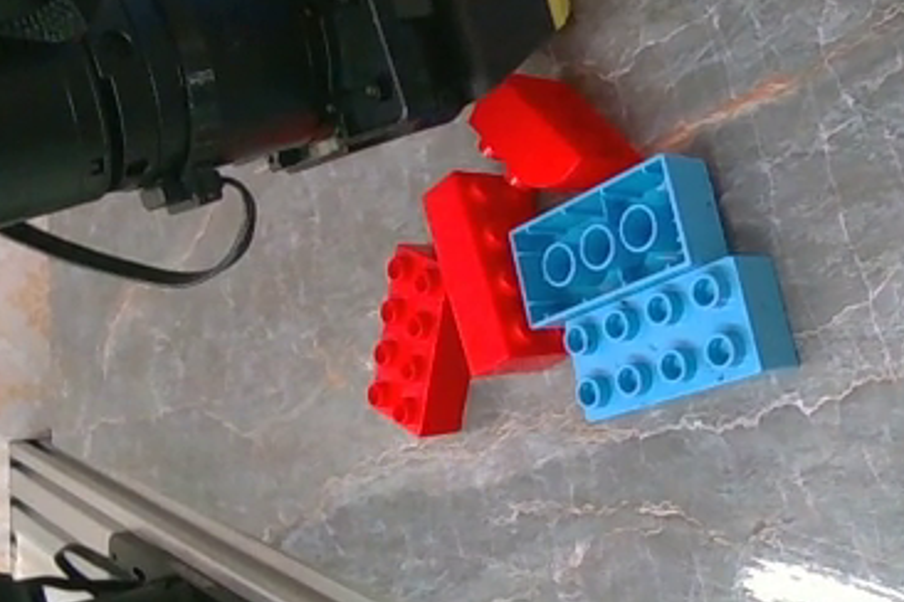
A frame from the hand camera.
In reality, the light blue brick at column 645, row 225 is 3.2 centimetres wide.
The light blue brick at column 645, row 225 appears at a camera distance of 27.3 centimetres.
